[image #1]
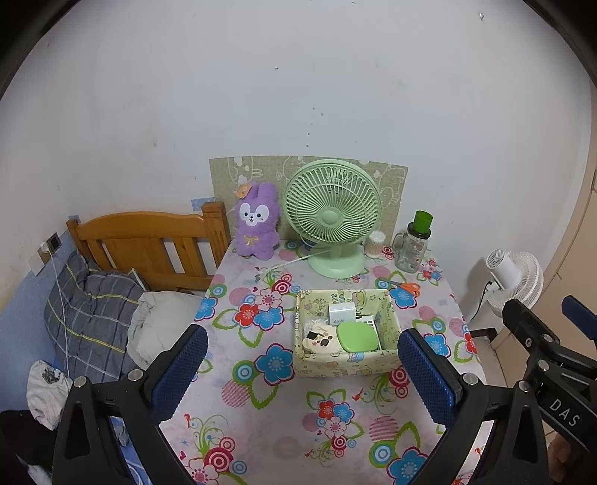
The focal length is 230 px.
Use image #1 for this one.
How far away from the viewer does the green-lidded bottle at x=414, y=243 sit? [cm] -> 59.3 centimeters.
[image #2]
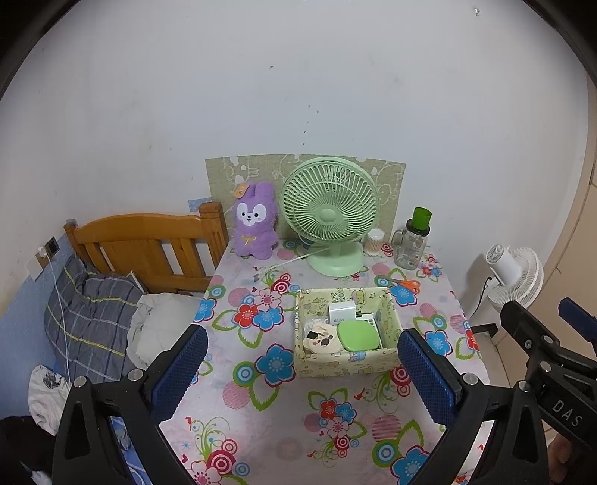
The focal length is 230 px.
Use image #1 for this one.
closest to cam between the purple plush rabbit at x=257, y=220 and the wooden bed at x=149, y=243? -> The purple plush rabbit.
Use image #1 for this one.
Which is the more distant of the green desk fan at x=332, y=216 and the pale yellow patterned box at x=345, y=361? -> The green desk fan.
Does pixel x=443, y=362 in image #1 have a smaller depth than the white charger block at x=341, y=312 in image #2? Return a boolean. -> True
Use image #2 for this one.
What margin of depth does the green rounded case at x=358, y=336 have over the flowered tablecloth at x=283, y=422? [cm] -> 8.7 centimeters.
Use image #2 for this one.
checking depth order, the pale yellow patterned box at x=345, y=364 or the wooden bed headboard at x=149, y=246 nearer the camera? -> The pale yellow patterned box.
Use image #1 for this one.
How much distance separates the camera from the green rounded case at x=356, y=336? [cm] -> 43.1 centimeters.
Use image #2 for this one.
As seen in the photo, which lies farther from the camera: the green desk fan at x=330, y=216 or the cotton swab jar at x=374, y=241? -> The cotton swab jar.
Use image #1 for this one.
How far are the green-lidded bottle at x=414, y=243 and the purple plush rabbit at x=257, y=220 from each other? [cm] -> 45.2 centimeters.
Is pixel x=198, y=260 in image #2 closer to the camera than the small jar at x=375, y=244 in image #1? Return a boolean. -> False
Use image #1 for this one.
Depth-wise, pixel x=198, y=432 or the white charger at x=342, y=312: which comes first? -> Pixel x=198, y=432.
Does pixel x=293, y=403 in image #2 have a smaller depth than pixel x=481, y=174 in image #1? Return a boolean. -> True
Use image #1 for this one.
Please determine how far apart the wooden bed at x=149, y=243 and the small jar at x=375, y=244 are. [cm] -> 85.1 centimeters.
